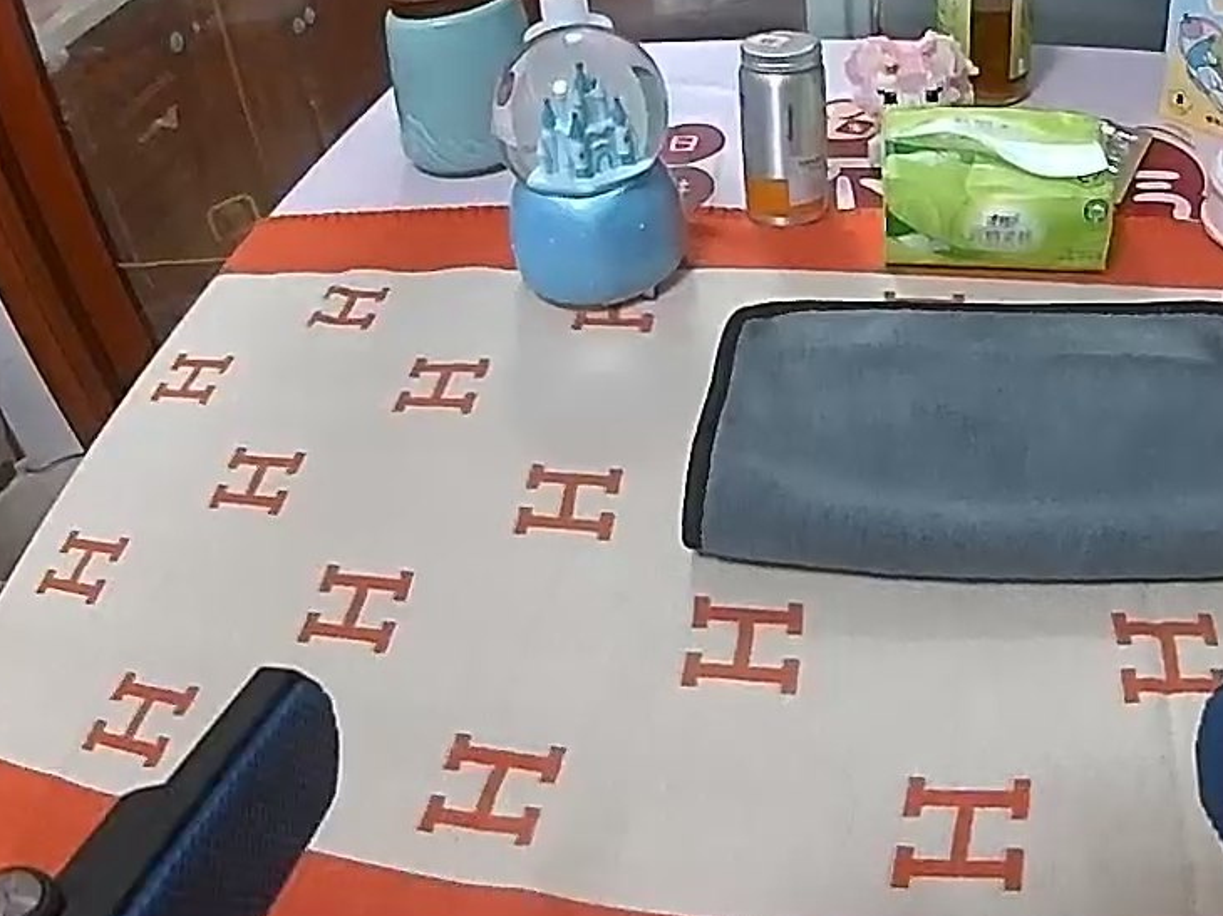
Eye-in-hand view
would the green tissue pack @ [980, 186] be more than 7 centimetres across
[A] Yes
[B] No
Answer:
A
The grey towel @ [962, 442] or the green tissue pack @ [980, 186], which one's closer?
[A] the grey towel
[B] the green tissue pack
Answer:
A
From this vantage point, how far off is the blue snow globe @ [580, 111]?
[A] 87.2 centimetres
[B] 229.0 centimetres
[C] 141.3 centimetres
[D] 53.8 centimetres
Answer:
D
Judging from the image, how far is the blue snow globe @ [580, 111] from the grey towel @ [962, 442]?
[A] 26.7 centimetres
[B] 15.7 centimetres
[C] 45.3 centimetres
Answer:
A
